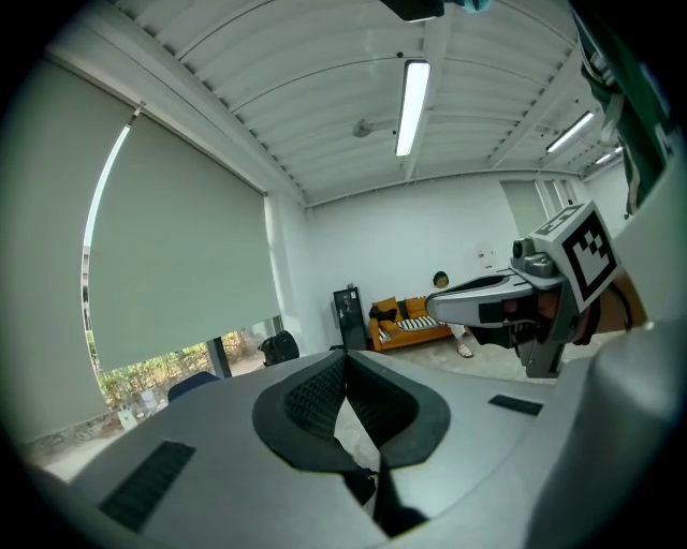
| orange sofa visible | Y. |
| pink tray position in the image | Pink tray not visible. |
| the spot at x=249, y=359–the spot at x=316, y=148 distance | 3.02 m. |
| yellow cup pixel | No yellow cup in view. |
| black cabinet pixel | x=346, y=316 |
